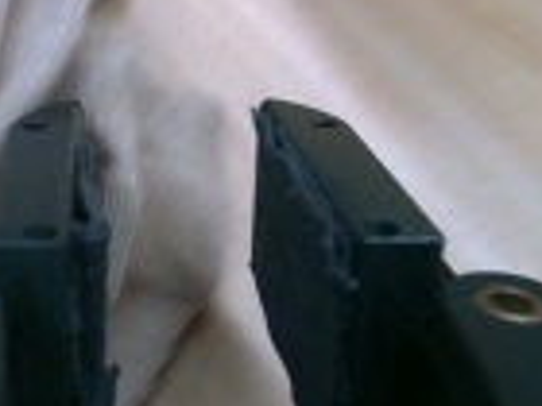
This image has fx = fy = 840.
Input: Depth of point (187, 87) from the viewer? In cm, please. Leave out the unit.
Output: 13.7
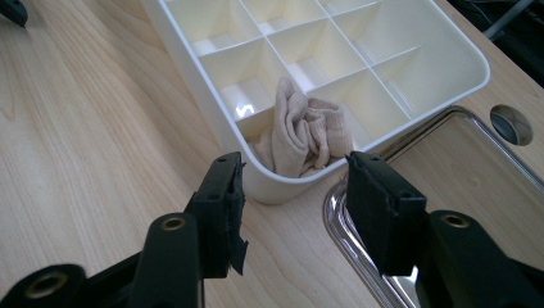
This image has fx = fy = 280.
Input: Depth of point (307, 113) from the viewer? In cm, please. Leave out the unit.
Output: 18.6
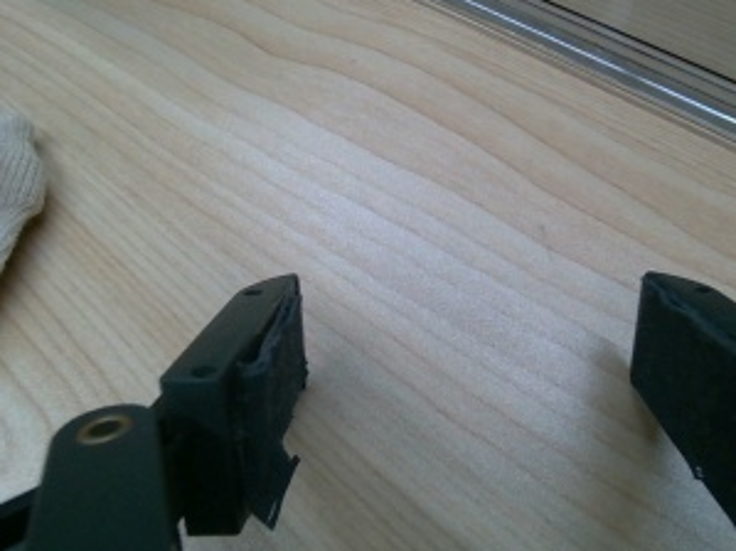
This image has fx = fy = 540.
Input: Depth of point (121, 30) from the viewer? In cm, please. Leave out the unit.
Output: 17.1
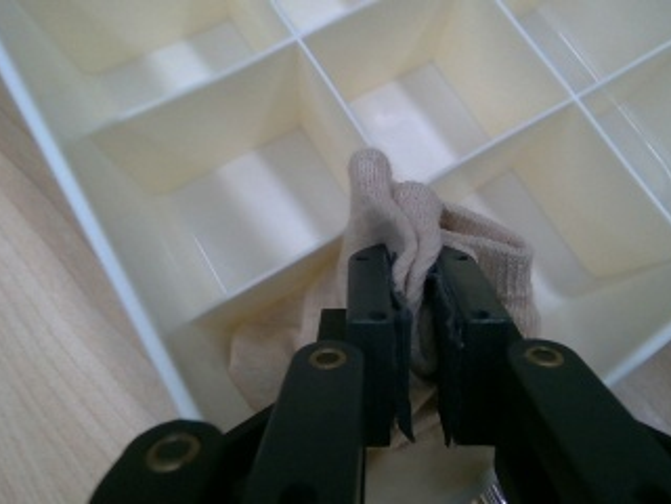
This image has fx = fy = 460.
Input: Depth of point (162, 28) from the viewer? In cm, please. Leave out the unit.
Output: 17.8
